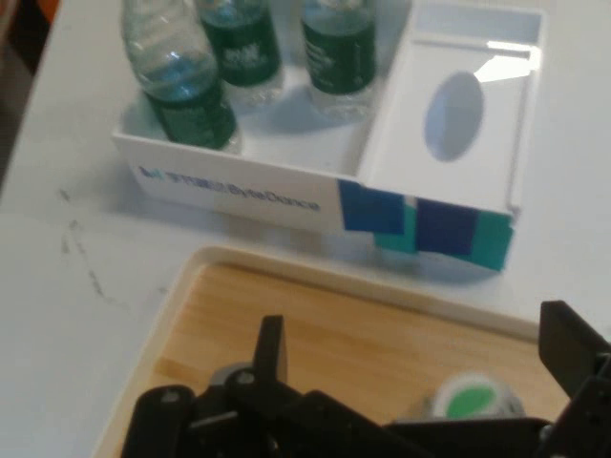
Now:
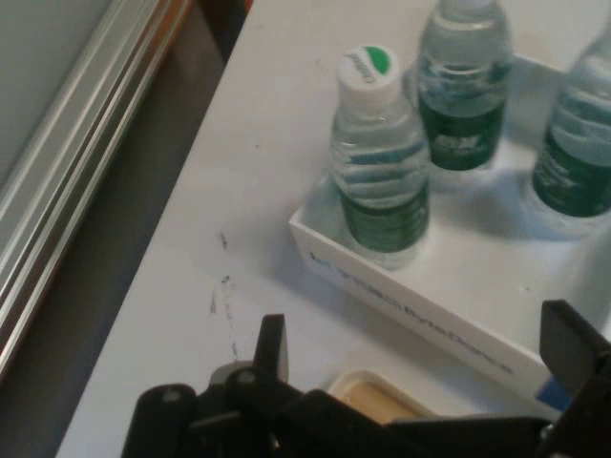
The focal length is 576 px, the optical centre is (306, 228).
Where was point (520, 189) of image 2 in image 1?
[309, 98]
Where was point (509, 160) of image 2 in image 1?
[295, 79]
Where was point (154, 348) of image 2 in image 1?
[13, 295]
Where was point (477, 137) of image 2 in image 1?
[256, 46]
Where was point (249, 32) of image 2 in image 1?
[59, 35]
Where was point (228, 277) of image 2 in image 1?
[75, 221]
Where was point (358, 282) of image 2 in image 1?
[187, 180]
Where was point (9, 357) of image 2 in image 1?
out of view
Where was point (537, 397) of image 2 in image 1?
[344, 226]
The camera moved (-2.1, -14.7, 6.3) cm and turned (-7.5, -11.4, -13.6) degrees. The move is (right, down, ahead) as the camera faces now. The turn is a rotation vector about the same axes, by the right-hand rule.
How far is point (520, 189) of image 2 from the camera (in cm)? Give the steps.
In image 1: (309, 98)
Lens distortion: small
Corrected for the turn = (309, 98) rotated by (7.5, 11.4, 13.6) degrees = (469, 30)
Parallax in y = 30 − 189 = -159 px
Pixels from centre = 30 − 228 = -198 px
Depth = (focal length × move down − pixels from centre × move ahead) / parallax = (576 × (-14.7) − (-198) × 6.3) / (-159) = (-8467.2 − (-1247.4)) / (-159) = -7219.8 / (-159) = 45.4 cm
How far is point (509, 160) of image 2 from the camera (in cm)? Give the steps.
In image 1: (295, 79)
Lens distortion: small
Corrected for the turn = (295, 79) rotated by (7.5, 11.4, 13.6) degrees = (459, 7)
Parallax in y = 7 − 160 = -153 px
Pixels from centre = 7 − 228 = -221 px
Depth = (focal length × move down − pixels from centre × move ahead) / parallax = (576 × (-14.7) − (-221) × 6.3) / (-153) = (-8467.2 − (-1392.3)) / (-153) = -7074.9 / (-153) = 46.2 cm
